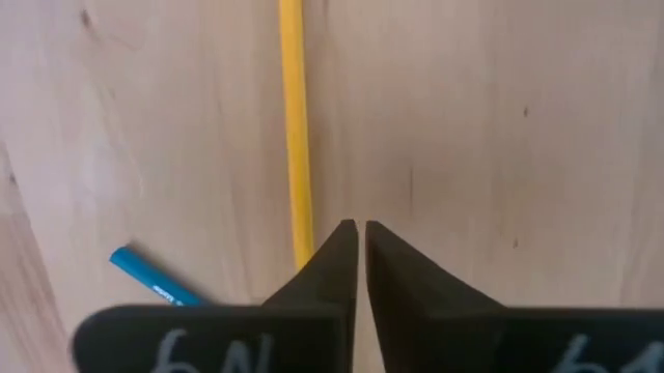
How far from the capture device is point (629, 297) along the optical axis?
0.388ft

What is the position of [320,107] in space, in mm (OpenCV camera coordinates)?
(-3, -27, 115)

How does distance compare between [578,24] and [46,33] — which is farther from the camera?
[46,33]

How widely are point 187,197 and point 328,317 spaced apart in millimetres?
110

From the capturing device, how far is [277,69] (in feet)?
0.372

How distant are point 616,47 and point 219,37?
0.401 feet

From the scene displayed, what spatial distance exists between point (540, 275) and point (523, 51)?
0.077 m

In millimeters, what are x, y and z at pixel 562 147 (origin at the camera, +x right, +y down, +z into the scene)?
(75, -13, 108)

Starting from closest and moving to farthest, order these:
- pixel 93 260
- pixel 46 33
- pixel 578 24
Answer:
pixel 578 24, pixel 46 33, pixel 93 260

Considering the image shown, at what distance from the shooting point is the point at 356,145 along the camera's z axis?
0.117 meters

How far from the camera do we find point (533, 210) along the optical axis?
0.376ft

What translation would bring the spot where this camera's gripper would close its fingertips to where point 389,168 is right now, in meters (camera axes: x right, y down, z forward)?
(0.010, -0.025, 0.008)

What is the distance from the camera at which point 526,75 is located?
0.341ft

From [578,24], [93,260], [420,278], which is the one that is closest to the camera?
[420,278]

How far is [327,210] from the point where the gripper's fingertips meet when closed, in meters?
0.021

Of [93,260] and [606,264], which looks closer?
[606,264]

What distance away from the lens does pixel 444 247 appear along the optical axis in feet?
0.401

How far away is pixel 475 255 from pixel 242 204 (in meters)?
0.087

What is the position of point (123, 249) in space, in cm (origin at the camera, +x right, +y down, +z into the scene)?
(-8.3, 2.5, 13.7)

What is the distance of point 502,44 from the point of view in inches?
4.04

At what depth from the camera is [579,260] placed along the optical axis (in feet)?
0.384

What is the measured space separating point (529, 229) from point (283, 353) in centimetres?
10.9

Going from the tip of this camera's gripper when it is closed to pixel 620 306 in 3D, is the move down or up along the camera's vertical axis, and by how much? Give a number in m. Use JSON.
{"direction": "down", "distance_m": 0.024}

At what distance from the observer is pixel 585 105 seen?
0.342 ft

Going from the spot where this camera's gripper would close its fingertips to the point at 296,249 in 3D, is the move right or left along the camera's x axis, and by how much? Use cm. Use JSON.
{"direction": "left", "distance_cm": 2.3}

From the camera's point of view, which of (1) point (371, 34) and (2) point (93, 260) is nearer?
(1) point (371, 34)

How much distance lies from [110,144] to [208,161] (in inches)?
1.55
